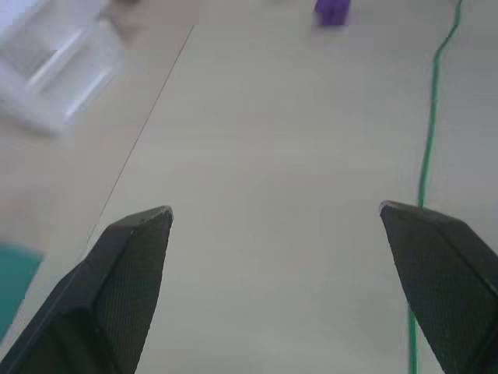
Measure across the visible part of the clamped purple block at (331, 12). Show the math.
Real size ≈ 3.0 cm
Endpoints: (317, 12), (348, 12)
Apparent size = 348 - 317 = 31 px
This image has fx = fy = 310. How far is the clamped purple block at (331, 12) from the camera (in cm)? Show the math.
Distance = focal length · real size / apparent size = 310 · 3.0 / 31 = 30.0 cm
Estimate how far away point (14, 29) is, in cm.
28.3
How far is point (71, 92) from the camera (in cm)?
34.3
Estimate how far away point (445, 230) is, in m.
0.071
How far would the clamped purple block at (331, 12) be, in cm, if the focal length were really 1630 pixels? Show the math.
Distance = focal length · real size / apparent size = 1630 · 3.0 / 31 = 157.7 cm
